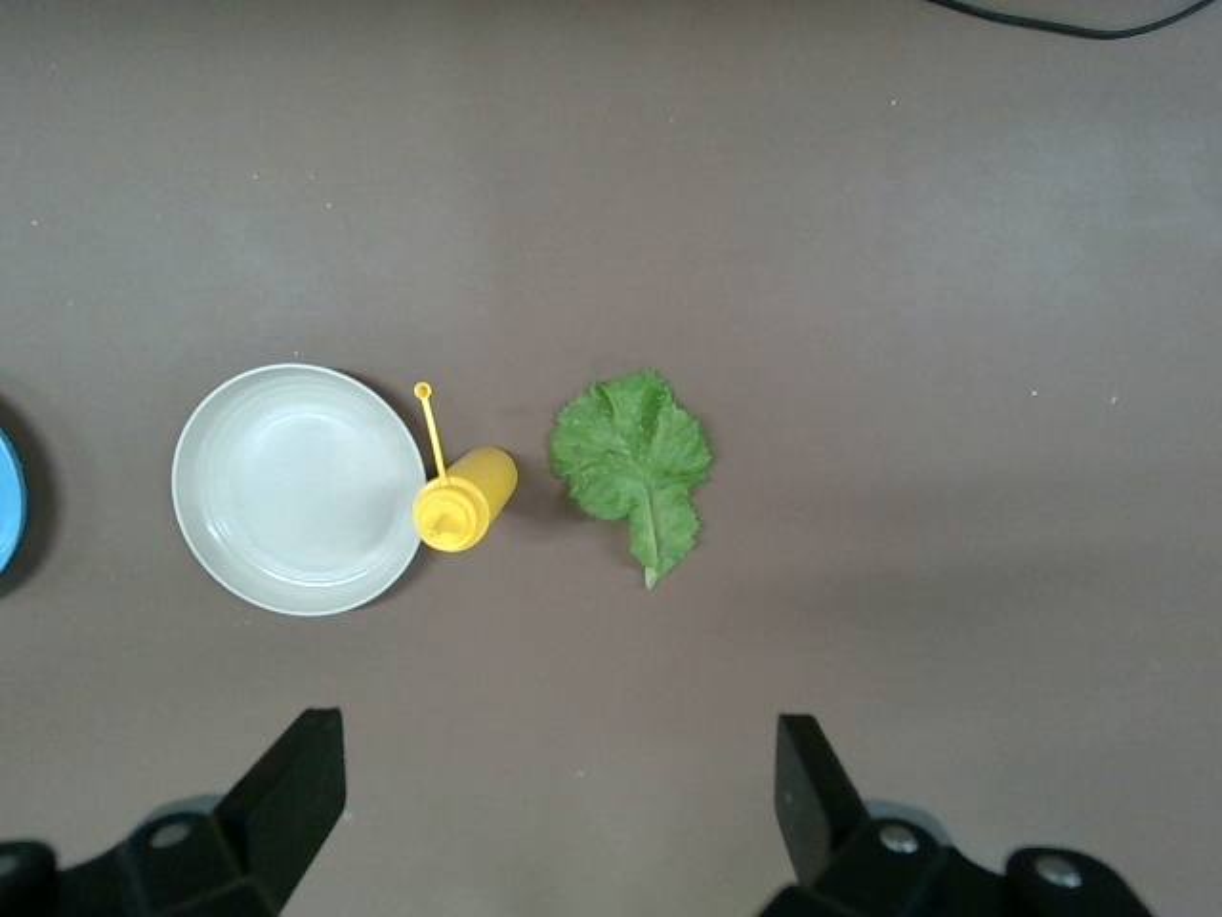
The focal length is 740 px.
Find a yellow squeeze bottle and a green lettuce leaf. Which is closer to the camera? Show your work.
Yellow squeeze bottle: at (455, 507), depth ≈ 43.8 cm
Green lettuce leaf: at (631, 453), depth ≈ 56.8 cm
Depths: 43.8 < 56.8
Answer: yellow squeeze bottle
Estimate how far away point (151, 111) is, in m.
0.54
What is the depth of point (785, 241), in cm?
56.0
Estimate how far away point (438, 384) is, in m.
0.58
